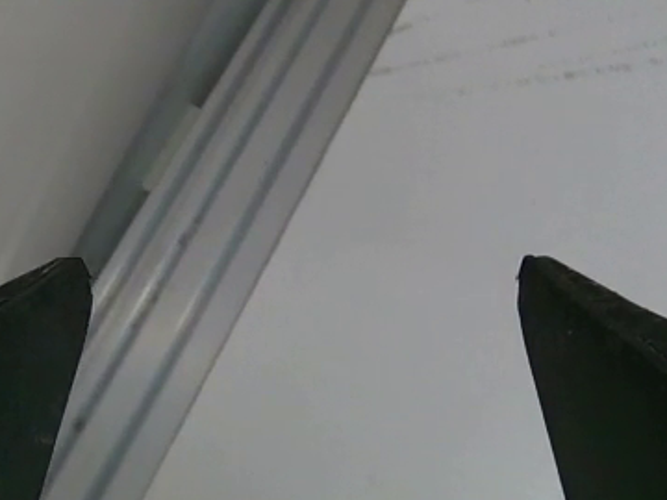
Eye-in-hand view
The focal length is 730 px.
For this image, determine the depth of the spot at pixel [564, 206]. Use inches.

Roughly 16.3 inches

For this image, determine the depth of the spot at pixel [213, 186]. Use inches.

Roughly 18.2 inches

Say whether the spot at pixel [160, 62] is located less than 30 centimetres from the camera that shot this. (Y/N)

N

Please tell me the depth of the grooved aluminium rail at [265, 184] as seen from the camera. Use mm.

Roughly 456 millimetres

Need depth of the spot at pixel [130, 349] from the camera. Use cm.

Roughly 42.4 centimetres

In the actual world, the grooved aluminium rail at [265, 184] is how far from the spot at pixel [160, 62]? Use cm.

Roughly 14.3 centimetres

